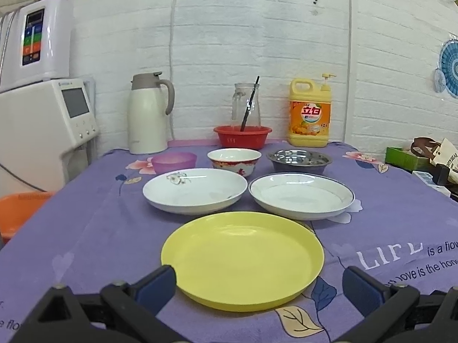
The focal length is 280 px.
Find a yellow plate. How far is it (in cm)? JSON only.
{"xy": [242, 259], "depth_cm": 31.3}
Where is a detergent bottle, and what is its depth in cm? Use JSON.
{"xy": [309, 114], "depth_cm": 88.1}
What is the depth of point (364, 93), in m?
1.003
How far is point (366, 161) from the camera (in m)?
0.774
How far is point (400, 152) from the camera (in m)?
1.028
